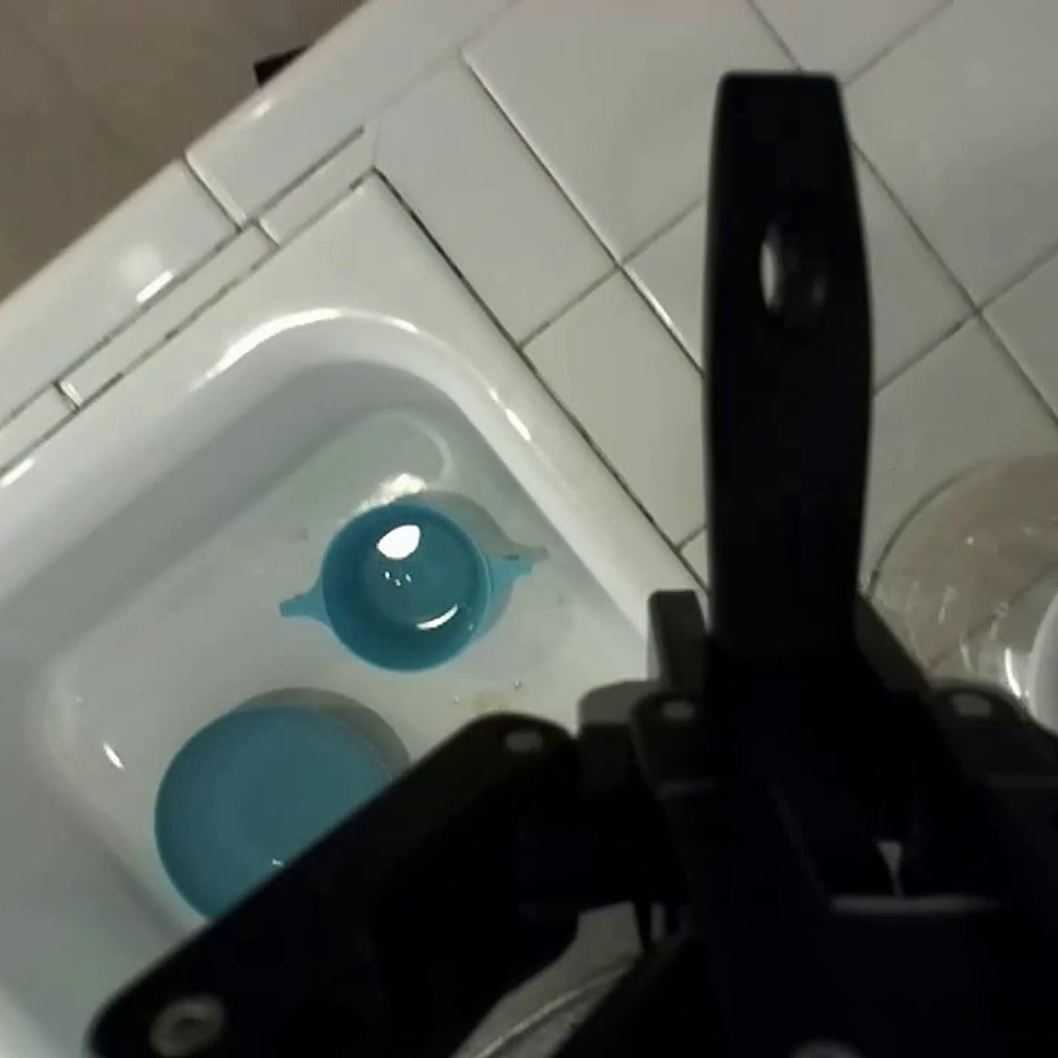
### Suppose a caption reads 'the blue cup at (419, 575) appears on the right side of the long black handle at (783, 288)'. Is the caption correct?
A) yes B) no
B

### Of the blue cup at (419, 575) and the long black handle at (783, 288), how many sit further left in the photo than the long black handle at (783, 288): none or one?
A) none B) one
B

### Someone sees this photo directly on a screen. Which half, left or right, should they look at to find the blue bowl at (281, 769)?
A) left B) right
A

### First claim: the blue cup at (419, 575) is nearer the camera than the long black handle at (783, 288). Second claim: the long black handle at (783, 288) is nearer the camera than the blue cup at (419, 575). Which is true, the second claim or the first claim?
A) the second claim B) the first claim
A

